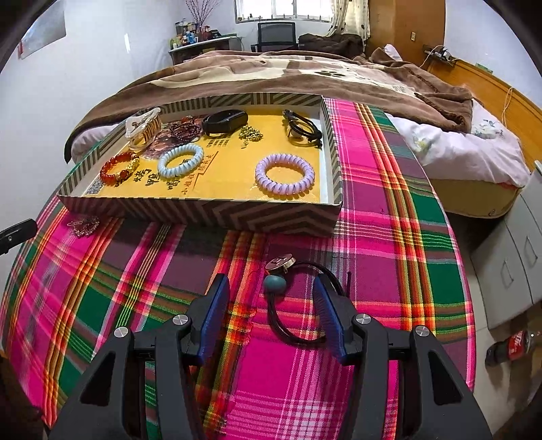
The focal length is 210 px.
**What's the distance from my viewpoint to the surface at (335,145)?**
about 0.160 metres

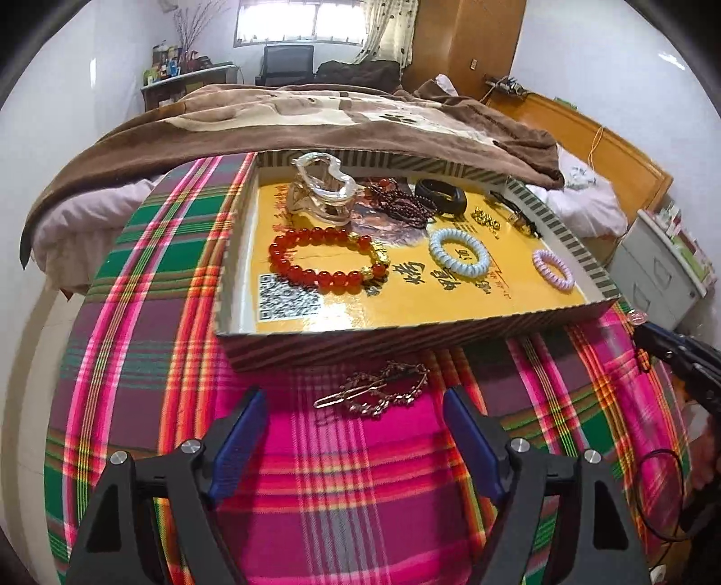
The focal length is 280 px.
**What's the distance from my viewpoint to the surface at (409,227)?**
about 0.229 metres

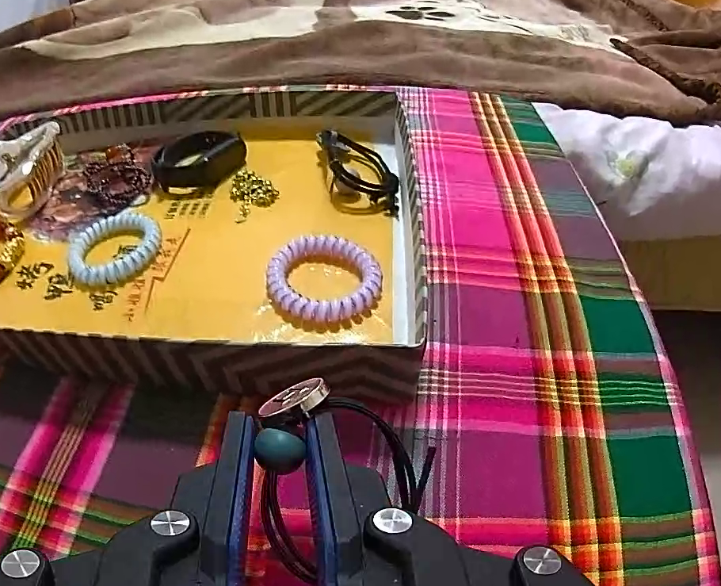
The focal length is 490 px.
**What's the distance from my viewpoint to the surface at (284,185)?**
about 0.291 metres

